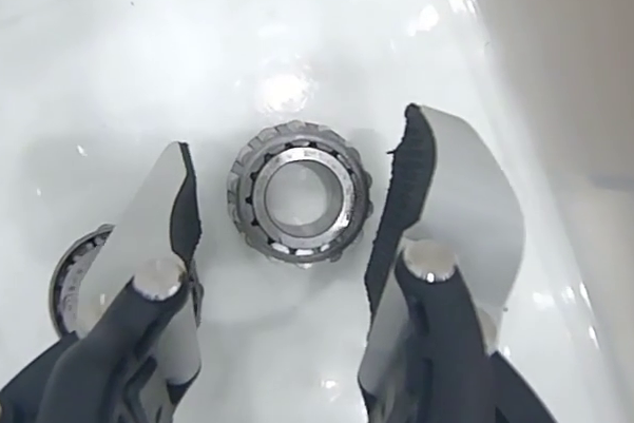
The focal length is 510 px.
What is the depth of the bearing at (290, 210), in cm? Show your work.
Real size ≈ 3.6 cm
Endpoints: (267, 257), (330, 129)
Size in the image = √((330 − 267)² + (257 − 129)²) = 143 px
Distance = focal length × real size / size in the image = 510 × 3.6 / 143 = 12.8 cm
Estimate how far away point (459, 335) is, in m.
0.073
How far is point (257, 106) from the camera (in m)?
0.140
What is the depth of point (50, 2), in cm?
13.7
